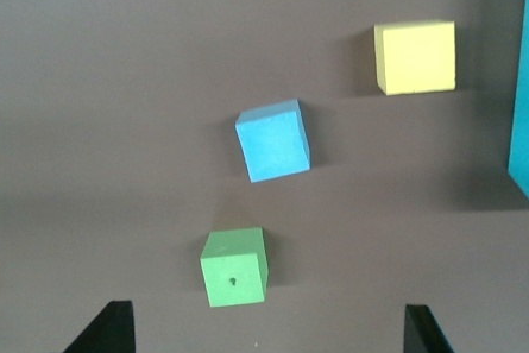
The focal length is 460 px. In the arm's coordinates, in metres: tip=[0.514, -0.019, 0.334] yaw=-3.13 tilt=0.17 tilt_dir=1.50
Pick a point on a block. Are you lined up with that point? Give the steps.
Block: pixel (270, 130)
Going straight down, the gripper lands at: (293, 125)
Gap right in the image ≈ -0.022 m
Gap up in the image ≈ -0.004 m
Image right, in the arm's axes = (cos(yaw), sin(yaw)) = (cos(-3.13), sin(-3.13)) = (-1.000, -0.012)
Image up, in the arm's axes = (-sin(yaw), cos(yaw)) = (0.012, -1.000)
Move = gap right · image right + gap up · image up = -0.022 · (-1.000, -0.012) + (-0.004) · (0.012, -1.000) = (0.022, 0.004) m
New position = tip + move = (0.514, -0.019) + (0.022, 0.004) = (0.536, -0.015) m
Distance to move = √(0.022² + 0.004²) = 0.022 m
Lined up (within 0.02 m)? 0.022 ≥ 0.02, so no
